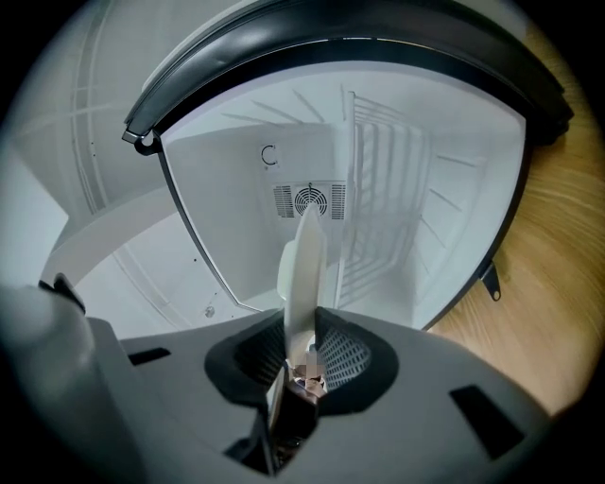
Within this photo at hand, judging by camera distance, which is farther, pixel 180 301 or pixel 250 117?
pixel 180 301

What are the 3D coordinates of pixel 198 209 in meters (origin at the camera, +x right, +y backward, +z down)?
(-0.168, -0.194, -0.049)

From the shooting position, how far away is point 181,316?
5.978 ft

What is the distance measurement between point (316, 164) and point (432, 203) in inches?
9.49

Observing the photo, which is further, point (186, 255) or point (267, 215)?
point (186, 255)

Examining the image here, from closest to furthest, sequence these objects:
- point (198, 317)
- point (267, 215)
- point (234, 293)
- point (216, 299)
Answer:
point (234, 293) → point (267, 215) → point (198, 317) → point (216, 299)

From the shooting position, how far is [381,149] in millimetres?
226

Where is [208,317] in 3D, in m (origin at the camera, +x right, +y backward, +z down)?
(-1.985, -2.445, 1.609)

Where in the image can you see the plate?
(302, 266)

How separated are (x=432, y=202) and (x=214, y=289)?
11.591 feet

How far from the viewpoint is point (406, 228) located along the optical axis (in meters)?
0.290

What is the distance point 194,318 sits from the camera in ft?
7.064

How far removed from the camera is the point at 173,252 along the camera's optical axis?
6.144 ft

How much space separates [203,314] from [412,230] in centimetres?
346.8

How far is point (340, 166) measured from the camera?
269 mm

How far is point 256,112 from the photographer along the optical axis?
124mm

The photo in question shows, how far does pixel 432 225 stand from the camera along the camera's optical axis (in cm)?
20.4

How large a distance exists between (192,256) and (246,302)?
2.726 meters
